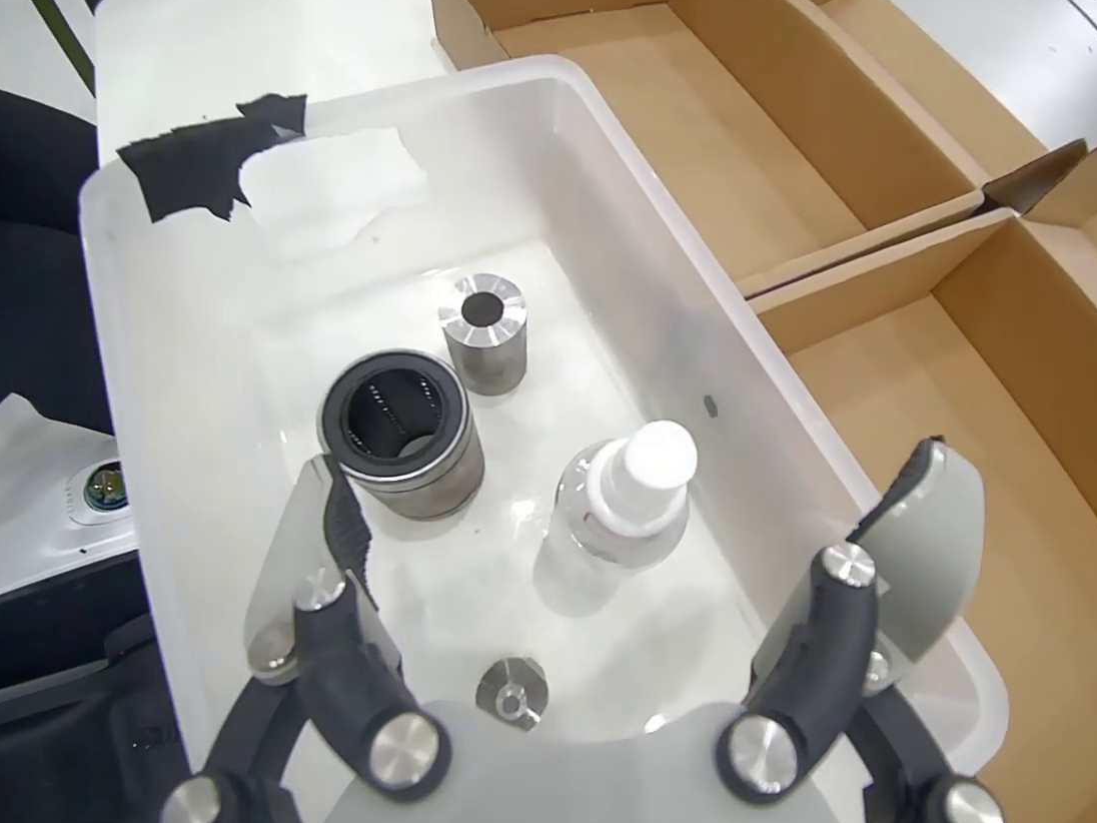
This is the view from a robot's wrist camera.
Query: Direction in the image for moving the smaller steel bushing to the small metal disc? Answer up or down. Answer in JSON.
Result: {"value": "down"}
Query: Quick check: is the smaller steel bushing more than 2 centimetres wide? Answer in JSON.
Result: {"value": true}
